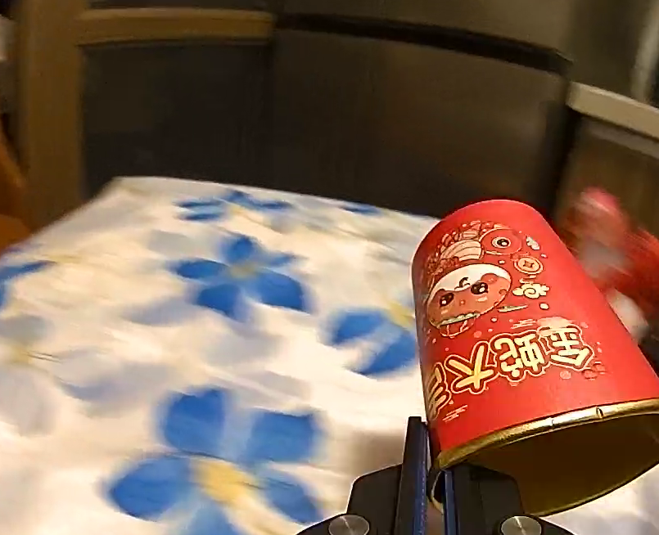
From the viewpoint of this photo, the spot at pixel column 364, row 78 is 0.980 metres away.
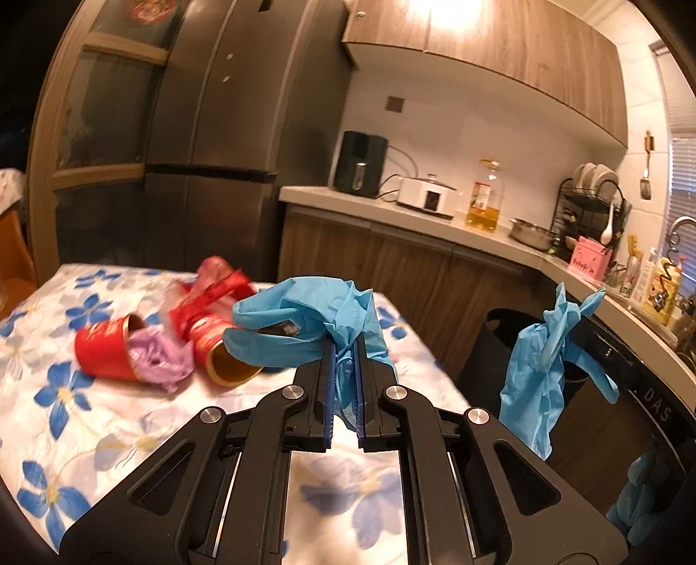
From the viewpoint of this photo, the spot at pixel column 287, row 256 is 0.996 metres away.
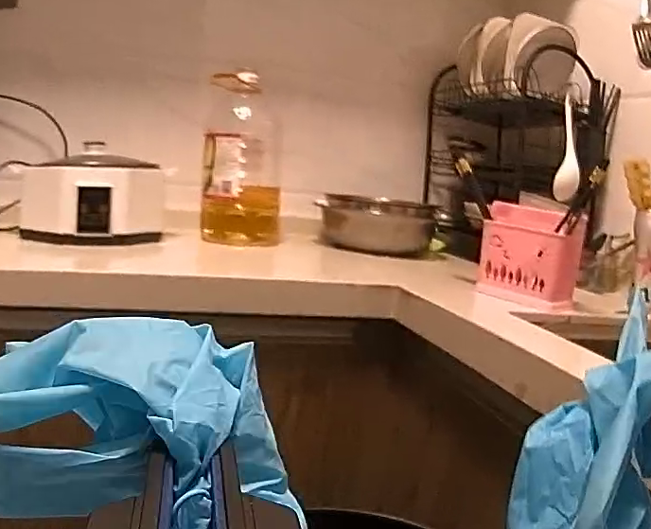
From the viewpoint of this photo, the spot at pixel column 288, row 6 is 1.272 metres away.
